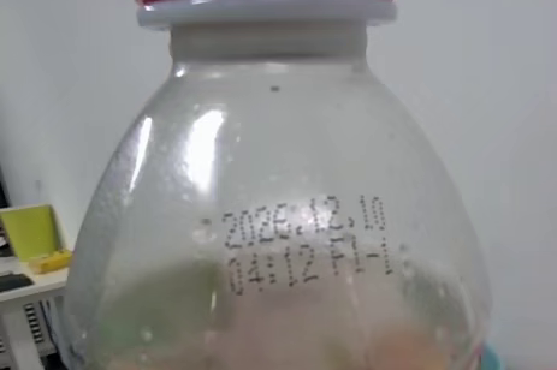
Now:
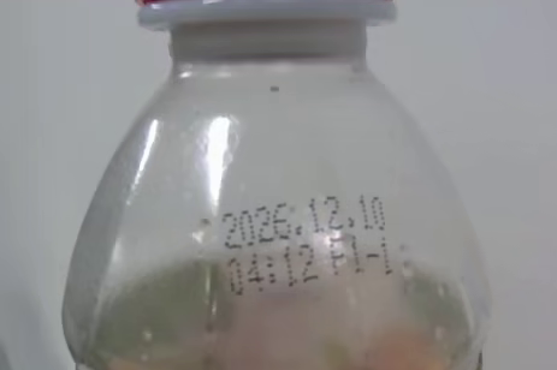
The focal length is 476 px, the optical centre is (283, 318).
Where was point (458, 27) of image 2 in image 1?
out of view
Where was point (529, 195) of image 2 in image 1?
out of view
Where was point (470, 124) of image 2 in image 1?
out of view
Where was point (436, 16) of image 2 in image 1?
out of view
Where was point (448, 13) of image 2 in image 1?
out of view
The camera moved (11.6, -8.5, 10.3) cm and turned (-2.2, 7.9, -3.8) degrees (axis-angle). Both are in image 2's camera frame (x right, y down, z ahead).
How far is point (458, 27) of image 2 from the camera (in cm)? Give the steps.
Same point in image 1: out of view, so can't triangulate
Depth ≈ 21.2 cm
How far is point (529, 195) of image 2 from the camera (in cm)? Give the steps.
Same point in image 1: out of view, so can't triangulate
Depth ≈ 21.2 cm
